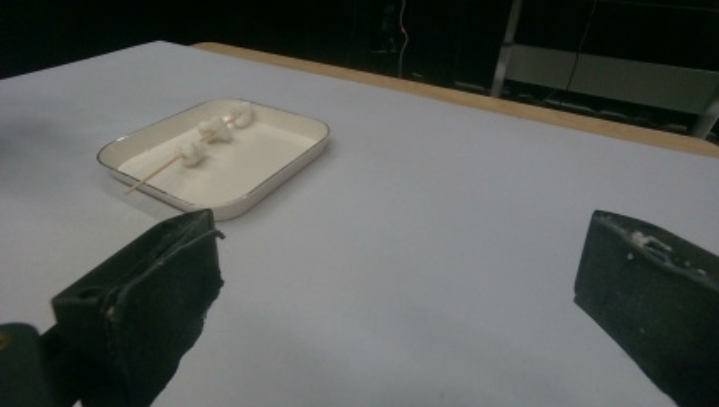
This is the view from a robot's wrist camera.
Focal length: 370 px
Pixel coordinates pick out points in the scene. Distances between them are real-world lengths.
Kindly provide the distance between pixel (680, 144) and pixel (329, 150). Tell me briefly.
=> approx 14.7 in
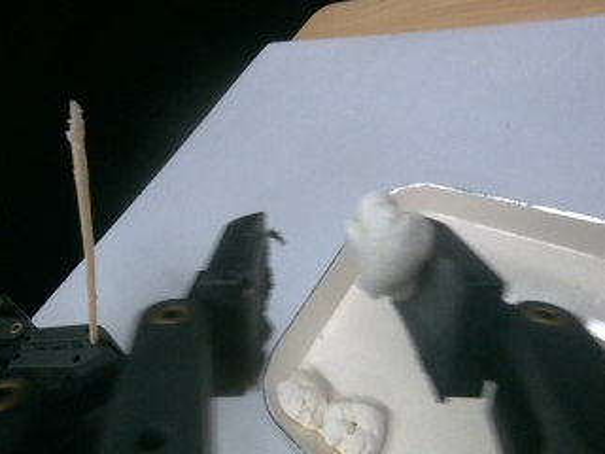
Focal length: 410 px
Kindly provide the distance between pixel (337, 392) and pixel (409, 381). Tell me briefly.
=> approx 1.5 in
